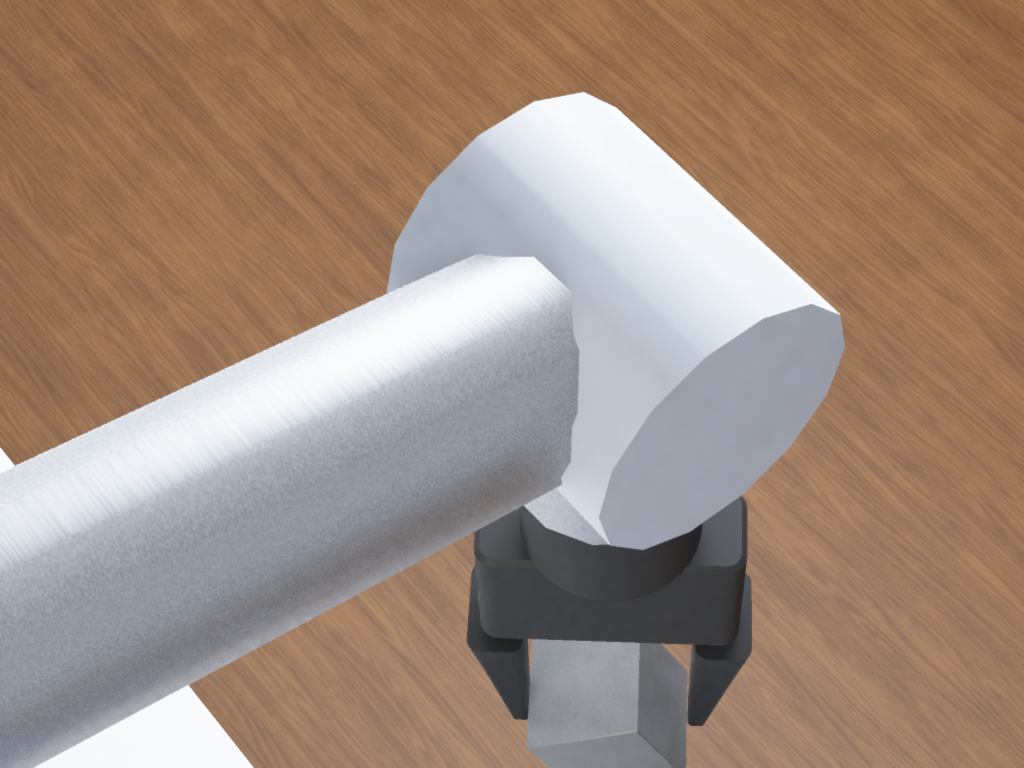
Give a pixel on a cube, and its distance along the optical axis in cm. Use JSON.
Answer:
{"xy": [606, 705], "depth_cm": 83.6}

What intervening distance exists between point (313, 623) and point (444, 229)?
146.4cm

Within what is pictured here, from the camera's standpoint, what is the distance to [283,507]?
555mm

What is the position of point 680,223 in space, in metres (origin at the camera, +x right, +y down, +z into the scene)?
(0.045, -0.043, 0.613)

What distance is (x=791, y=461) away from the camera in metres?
2.15

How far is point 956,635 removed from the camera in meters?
2.04

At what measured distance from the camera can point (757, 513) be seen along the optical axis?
6.956 ft

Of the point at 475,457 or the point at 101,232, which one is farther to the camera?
the point at 101,232

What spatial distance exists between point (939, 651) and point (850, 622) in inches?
3.24

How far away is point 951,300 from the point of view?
2259 mm

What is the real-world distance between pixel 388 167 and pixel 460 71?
0.15 meters

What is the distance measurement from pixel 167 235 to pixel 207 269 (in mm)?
62

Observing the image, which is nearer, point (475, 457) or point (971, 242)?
point (475, 457)

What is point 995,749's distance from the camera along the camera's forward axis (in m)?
1.98

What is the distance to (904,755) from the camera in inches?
77.87

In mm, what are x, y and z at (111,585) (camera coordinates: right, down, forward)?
(-93, 47, 532)

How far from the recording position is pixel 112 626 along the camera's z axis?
0.53m

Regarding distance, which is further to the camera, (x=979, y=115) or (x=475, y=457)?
(x=979, y=115)
